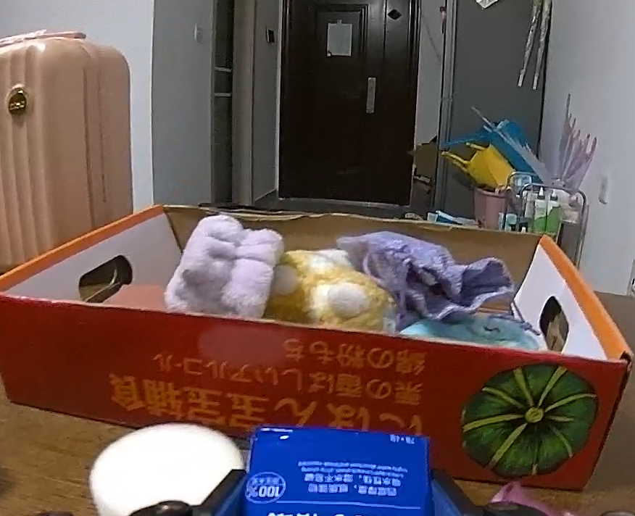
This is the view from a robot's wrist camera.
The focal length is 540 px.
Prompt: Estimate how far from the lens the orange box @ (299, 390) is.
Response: 9.0 in

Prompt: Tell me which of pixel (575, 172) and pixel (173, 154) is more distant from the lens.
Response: pixel (173, 154)

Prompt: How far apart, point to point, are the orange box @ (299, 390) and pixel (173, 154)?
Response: 117.2 in

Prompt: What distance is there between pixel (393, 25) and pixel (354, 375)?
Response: 185.8 in

